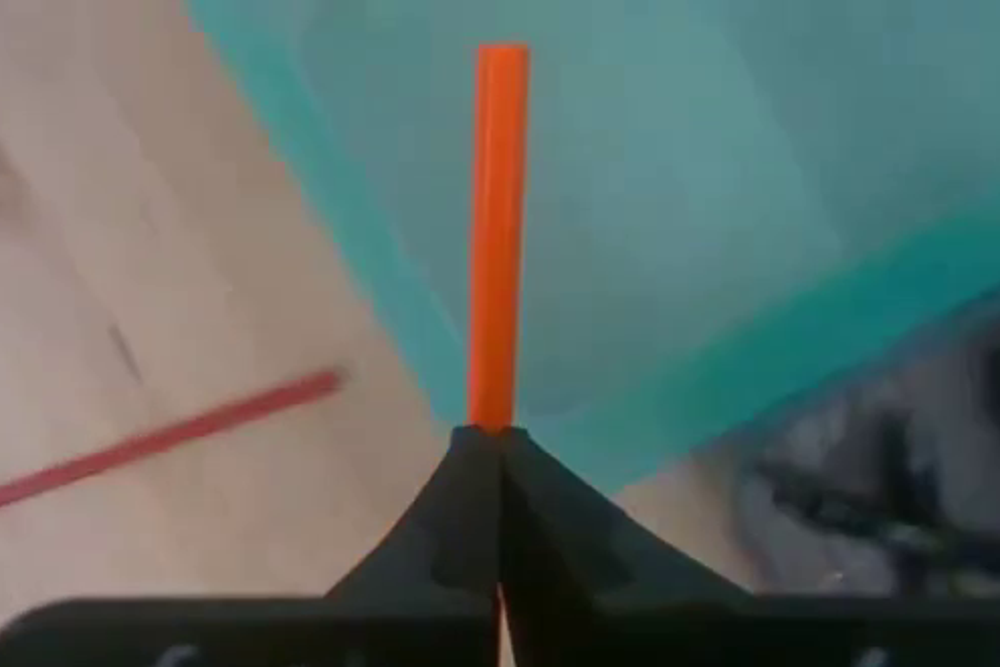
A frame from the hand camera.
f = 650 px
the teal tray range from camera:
21.4 centimetres
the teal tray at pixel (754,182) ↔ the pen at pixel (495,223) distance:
15.6 centimetres
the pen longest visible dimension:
5.7 centimetres
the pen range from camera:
9.7 centimetres
